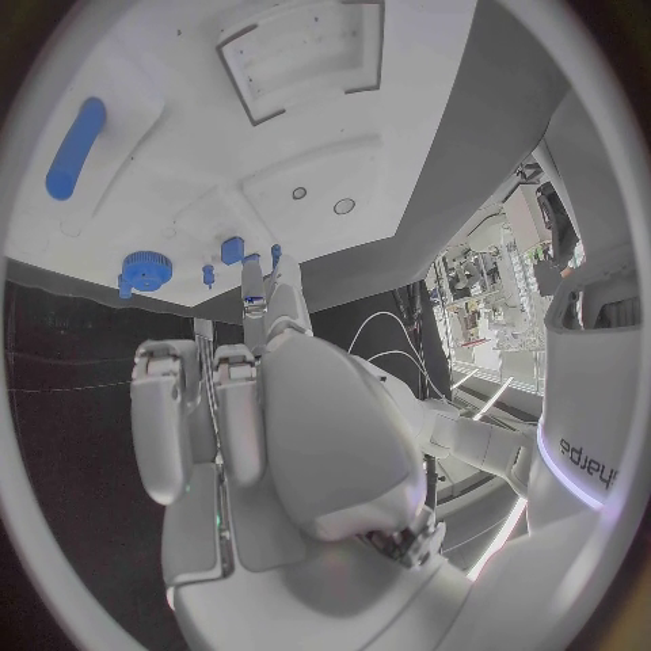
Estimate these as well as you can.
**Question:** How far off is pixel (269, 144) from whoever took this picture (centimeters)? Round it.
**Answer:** The camera is 10 cm from pixel (269, 144).

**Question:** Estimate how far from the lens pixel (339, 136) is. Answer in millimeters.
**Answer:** Close to 100 mm.

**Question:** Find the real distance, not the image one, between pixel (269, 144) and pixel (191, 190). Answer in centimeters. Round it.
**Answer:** Estimated: 7 cm.

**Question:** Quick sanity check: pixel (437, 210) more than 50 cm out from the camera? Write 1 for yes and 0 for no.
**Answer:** 0

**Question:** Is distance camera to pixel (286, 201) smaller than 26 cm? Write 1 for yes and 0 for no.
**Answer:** 1

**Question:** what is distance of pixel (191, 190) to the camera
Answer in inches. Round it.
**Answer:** Pixel (191, 190) sits about 4 in away.

